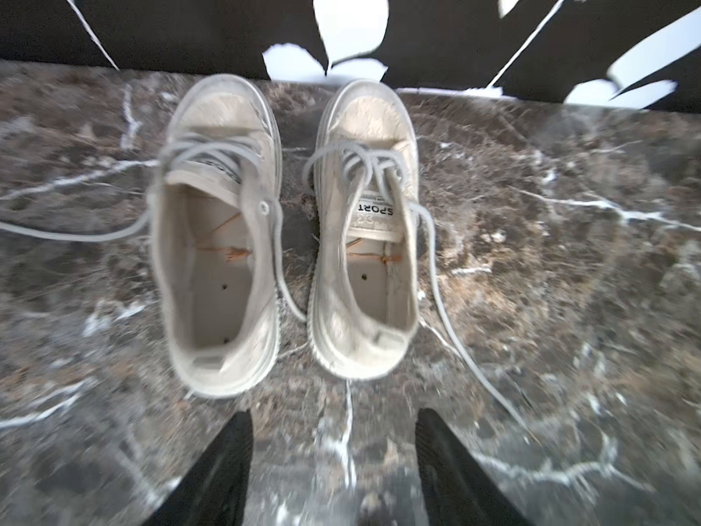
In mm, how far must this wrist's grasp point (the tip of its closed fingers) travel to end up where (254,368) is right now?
114

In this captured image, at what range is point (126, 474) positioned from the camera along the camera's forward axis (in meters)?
0.201

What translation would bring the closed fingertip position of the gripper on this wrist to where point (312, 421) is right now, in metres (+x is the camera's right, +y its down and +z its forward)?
(-0.024, 0.070, 0.140)

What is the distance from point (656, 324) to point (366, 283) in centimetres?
32.0

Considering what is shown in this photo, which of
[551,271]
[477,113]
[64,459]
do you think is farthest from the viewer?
[477,113]

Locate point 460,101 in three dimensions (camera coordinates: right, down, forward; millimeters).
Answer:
(131, -183, 362)

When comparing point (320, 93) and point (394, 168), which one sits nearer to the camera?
point (394, 168)

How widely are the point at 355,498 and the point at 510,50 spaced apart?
440 millimetres

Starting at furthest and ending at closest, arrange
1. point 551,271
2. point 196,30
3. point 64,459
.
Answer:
1. point 551,271
2. point 196,30
3. point 64,459

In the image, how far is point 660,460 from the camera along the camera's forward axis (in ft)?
0.960

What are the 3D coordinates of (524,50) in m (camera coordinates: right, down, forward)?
(0.193, -0.223, 0.339)

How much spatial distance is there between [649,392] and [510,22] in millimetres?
368

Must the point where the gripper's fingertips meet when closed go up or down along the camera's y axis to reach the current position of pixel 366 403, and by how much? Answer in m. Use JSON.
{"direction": "down", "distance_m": 0.061}

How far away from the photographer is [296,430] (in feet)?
0.762

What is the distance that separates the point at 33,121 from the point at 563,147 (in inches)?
22.29

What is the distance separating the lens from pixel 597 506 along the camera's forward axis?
26.9 cm

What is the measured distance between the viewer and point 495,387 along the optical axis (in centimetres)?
27.7

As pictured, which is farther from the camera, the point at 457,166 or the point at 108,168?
the point at 457,166

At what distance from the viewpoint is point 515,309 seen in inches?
11.92

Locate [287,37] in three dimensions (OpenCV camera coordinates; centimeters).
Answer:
(-6.5, -21.7, 29.4)

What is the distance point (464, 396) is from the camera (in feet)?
0.882

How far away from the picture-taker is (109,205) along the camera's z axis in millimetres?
244

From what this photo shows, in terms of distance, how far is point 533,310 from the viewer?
30.7 cm

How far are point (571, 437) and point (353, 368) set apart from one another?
219 mm

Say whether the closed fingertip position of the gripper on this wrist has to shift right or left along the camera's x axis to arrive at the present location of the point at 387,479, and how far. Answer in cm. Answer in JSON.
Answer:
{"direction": "right", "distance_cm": 3.4}

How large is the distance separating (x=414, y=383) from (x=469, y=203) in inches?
7.23

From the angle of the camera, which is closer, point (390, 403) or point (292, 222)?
point (390, 403)
